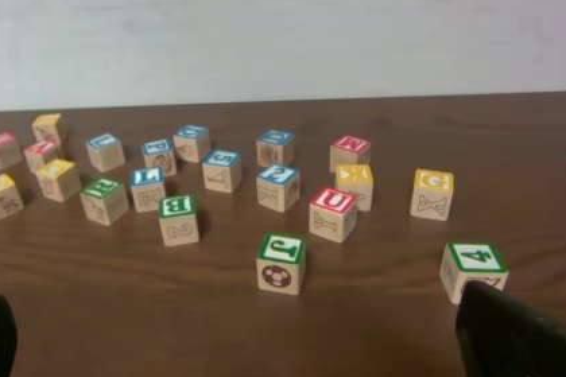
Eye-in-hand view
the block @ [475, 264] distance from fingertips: 10.0 inches
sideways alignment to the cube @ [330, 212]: 3.2 inches right
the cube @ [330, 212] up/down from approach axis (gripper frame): 4.1 inches down
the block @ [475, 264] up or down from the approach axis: down
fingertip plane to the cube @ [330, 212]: 9.2 inches
